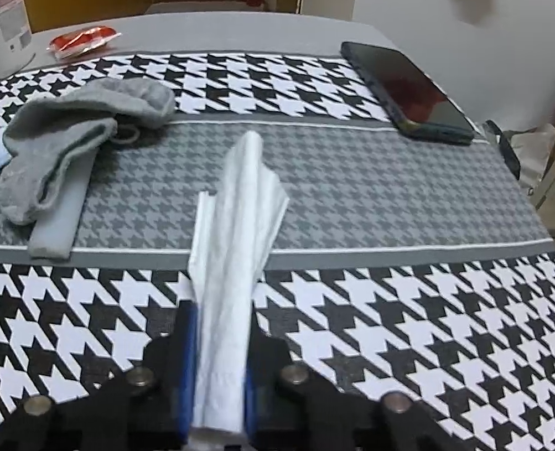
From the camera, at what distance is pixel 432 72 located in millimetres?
1258

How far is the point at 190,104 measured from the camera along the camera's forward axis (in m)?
0.228

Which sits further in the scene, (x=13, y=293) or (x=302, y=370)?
(x=13, y=293)

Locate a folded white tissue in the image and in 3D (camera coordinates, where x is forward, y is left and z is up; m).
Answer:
[237, 222], at (0.114, 0.014, 0.001)

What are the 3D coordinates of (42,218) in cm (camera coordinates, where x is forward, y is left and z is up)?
(13.3, 11.0, 0.3)

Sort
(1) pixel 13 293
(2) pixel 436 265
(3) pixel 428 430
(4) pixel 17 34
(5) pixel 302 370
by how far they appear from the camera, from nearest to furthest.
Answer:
(3) pixel 428 430 → (5) pixel 302 370 → (1) pixel 13 293 → (2) pixel 436 265 → (4) pixel 17 34

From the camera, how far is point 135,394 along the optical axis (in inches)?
2.65

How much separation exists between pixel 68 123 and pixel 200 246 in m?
0.112

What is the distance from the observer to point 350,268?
155 millimetres

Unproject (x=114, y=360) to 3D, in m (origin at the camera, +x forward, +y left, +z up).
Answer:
(0.111, 0.060, -0.052)

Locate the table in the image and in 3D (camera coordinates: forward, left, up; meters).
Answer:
[215, 29], at (0.344, 0.063, 0.228)

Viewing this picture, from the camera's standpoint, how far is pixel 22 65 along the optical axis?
0.265 m

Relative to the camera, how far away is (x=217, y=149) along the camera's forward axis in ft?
0.649

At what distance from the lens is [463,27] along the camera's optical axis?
1.089 meters

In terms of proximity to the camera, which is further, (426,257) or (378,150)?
(378,150)

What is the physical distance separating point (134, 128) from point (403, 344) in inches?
7.78

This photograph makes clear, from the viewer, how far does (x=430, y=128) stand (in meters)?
0.232

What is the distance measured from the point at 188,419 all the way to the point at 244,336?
3.0 cm

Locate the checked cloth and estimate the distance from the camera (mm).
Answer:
[436, 289], 153 mm

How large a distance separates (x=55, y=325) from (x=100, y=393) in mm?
70

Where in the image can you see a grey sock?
(65, 156)
